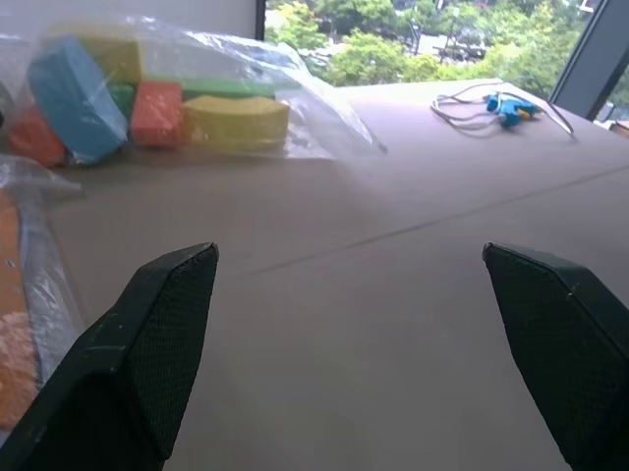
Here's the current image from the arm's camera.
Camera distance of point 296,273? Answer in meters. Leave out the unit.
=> 0.307
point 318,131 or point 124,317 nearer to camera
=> point 124,317
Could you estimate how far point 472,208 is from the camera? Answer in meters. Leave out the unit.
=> 0.427
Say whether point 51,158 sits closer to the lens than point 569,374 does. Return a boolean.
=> false
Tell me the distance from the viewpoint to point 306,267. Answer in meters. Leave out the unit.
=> 0.314
